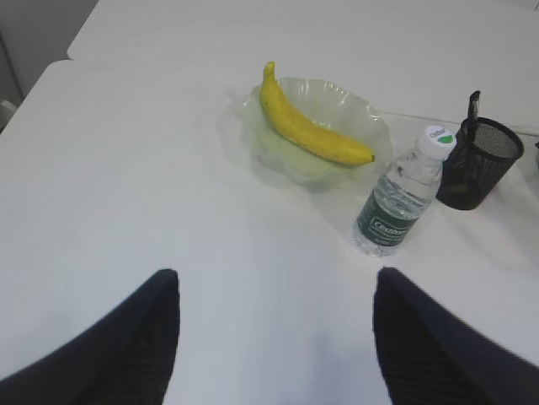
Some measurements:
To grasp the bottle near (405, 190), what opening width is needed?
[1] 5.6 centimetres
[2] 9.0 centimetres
[1] 5.6 centimetres
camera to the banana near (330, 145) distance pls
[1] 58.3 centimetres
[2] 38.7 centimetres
[1] 58.3 centimetres
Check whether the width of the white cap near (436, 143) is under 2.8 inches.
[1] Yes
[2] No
[1] Yes
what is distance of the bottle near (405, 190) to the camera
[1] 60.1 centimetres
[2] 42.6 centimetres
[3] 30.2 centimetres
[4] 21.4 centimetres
[2] 42.6 centimetres
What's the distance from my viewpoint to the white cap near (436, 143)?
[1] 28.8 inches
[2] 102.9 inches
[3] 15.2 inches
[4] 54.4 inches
[3] 15.2 inches
